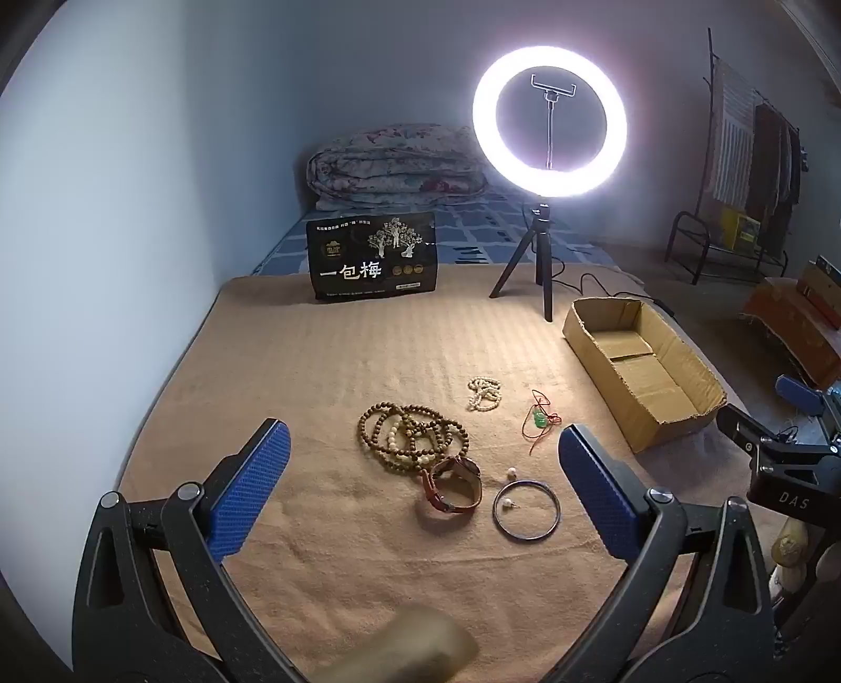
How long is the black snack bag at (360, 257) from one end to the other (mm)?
235 mm

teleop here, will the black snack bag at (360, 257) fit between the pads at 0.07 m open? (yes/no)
no

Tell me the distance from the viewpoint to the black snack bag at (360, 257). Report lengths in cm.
57 cm

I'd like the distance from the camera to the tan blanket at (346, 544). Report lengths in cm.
25 cm

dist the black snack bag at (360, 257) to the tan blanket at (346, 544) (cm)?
46 cm

